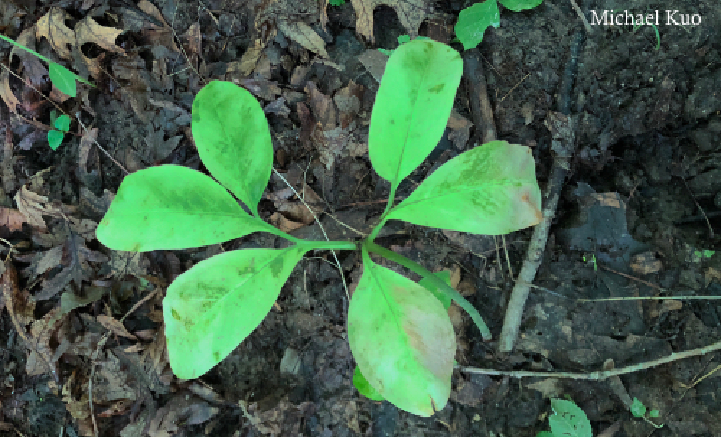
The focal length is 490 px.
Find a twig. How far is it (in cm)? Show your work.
Position in the image: (550, 204)
Edge pixels: (509, 351), (581, 33)
Apparent size = √((581 - 509)² + (351 - 33)²) = 326 px
Actual size ≈ 29.6 cm
Distance from the camera = focal length · actual size / apparent size = 490 · 29.6 / 326 = 44.5 cm
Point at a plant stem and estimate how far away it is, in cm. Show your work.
Position in the image: (434, 281)
Edge pixels: (366, 240), (491, 335)
Apparent size = √((491 - 366)² + (335 - 240)²) = 157 px
Actual size ≈ 11.4 cm
Distance from the camera = focal length · actual size / apparent size = 490 · 11.4 / 157 = 35.6 cm
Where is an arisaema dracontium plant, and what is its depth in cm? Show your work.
Position in the image: (257, 274)
Edge pixels: (105, 244), (538, 201)
Apparent size = √((538 - 105)² + (244 - 201)²) = 435 px
Actual size ≈ 29.2 cm
Distance from the camera = focal length · actual size / apparent size = 490 · 29.2 / 435 = 32.9 cm
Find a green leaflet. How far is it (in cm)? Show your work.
Position in the image: (172, 212)
Edge pixels: (105, 214), (263, 222)
Apparent size = √((263 - 105)² + (222 - 214)²) = 158 px
Actual size ≈ 10.8 cm
Distance from the camera = focal length · actual size / apparent size = 490 · 10.8 / 158 = 33.5 cm
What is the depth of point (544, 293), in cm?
45.6
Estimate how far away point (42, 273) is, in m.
0.510
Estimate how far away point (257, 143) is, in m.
0.345
